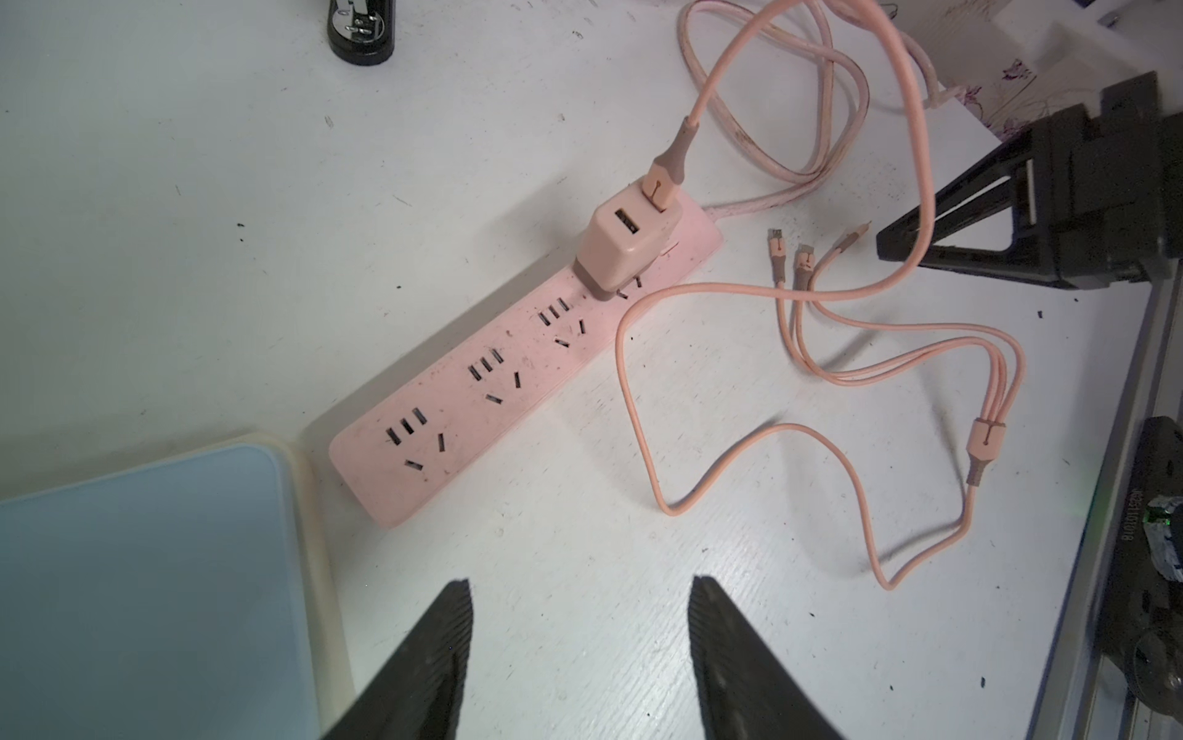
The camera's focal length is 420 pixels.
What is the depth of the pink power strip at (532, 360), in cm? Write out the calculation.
Physical size ≈ 4.4 cm
Edges: (498, 316), (557, 391)
Size in the image = √((557 − 498)² + (391 − 316)²) = 95 px
Depth = focal length × physical size ÷ size in the image = 420 × 4.4 ÷ 95 = 19.5 cm
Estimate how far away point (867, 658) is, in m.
0.224
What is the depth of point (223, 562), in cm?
14.5
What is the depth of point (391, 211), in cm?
23.3
